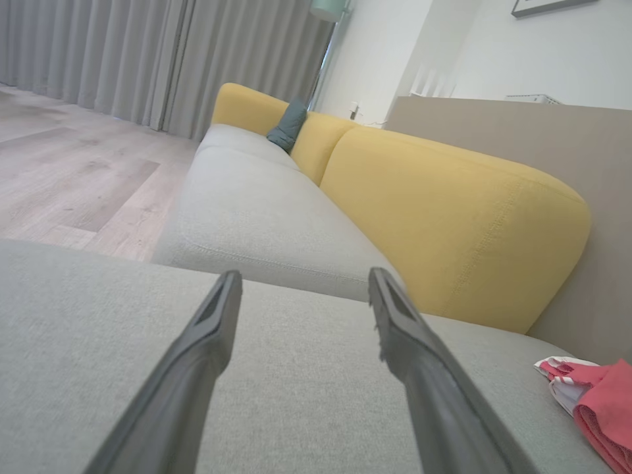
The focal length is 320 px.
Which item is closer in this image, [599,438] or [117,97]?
[599,438]

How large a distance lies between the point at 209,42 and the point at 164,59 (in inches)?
18.57

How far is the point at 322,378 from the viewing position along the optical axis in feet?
1.009

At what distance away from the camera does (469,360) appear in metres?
0.439

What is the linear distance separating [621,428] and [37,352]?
0.582 metres

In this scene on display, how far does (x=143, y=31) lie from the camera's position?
116.52 inches

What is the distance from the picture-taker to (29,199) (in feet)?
3.739

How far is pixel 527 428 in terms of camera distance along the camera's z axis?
34.2 cm

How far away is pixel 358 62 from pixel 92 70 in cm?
250.8

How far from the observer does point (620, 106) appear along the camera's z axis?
1.008m

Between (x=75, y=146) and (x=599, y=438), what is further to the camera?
(x=75, y=146)

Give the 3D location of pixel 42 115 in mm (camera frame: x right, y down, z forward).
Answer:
(-2030, -908, 2278)

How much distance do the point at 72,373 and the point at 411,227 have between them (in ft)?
2.646

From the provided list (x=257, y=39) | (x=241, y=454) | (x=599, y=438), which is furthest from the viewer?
(x=257, y=39)

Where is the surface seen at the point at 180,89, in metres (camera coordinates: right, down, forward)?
(-1.375, -1.491, 3.238)

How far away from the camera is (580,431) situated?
0.375 meters

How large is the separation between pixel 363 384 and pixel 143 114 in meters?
3.679

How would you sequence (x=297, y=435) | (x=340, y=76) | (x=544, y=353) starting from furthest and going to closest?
(x=340, y=76)
(x=544, y=353)
(x=297, y=435)

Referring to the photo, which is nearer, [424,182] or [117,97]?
[424,182]

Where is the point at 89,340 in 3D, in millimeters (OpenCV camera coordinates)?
(-193, 88, 258)

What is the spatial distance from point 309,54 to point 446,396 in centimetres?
388.4

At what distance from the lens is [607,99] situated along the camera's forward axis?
41.35 inches

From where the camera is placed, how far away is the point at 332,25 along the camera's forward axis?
3372mm
